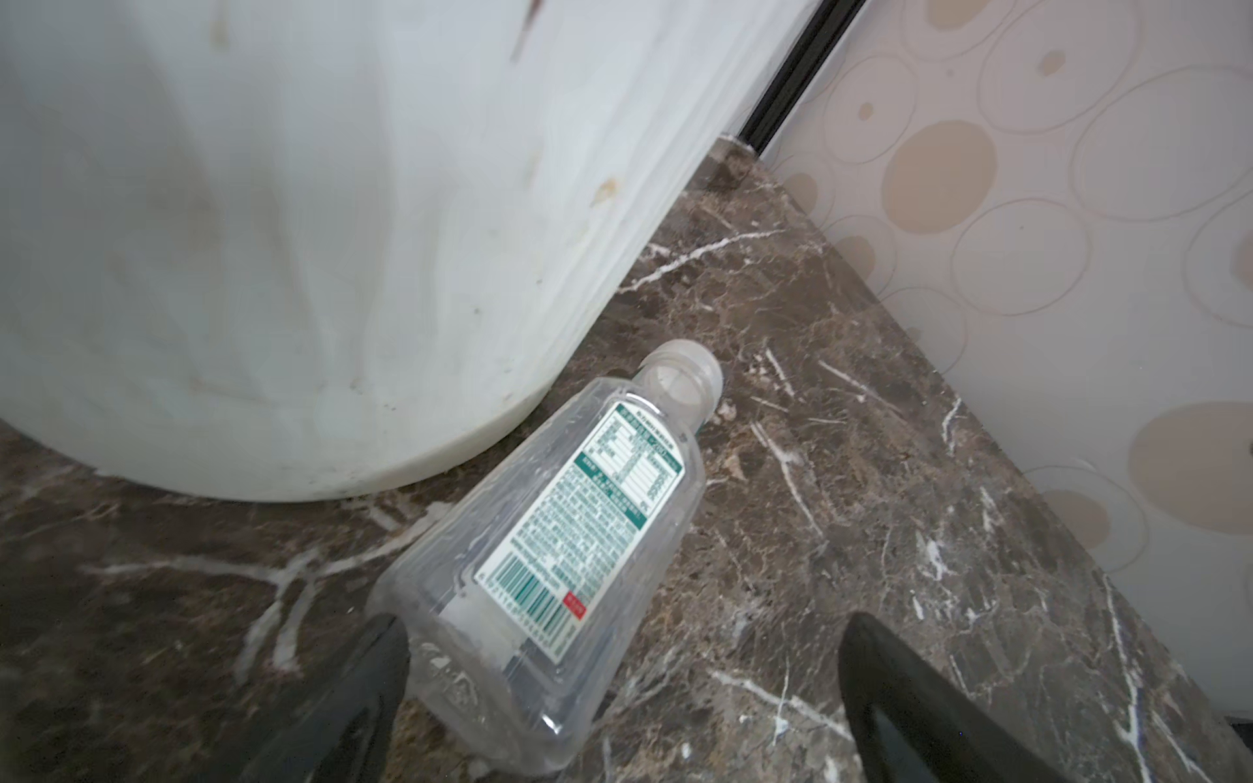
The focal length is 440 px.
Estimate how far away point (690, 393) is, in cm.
19.0
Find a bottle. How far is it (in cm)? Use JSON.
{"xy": [519, 594], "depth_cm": 10.1}
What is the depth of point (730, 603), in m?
0.195
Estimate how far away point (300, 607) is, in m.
0.131
